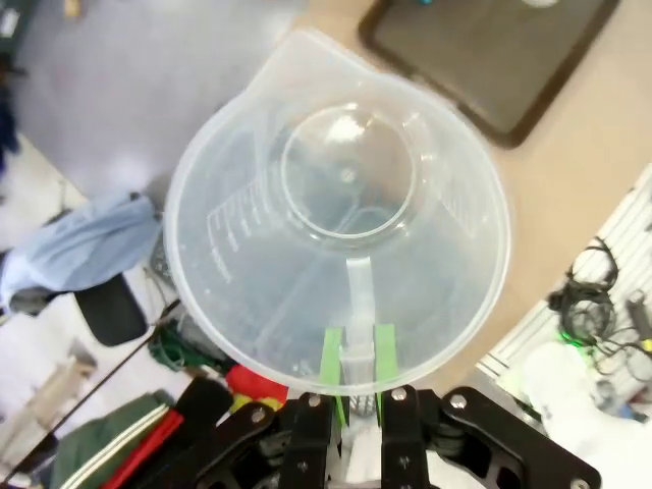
Measured from the camera, point (167, 75) is 1.49 meters away.
distance from point (65, 14) to point (272, 23) is roughly 1.40 meters
The camera's distance to point (65, 14) comes out to 1.45 meters.
Of point (194, 127) and point (272, 23), the lower depth value goes to point (272, 23).
Point (511, 99) appears at a camera distance of 0.47 meters.
Measured from the camera, point (94, 56) is 1.52 meters away.
The camera sees point (118, 80) at a depth of 1.54 meters.
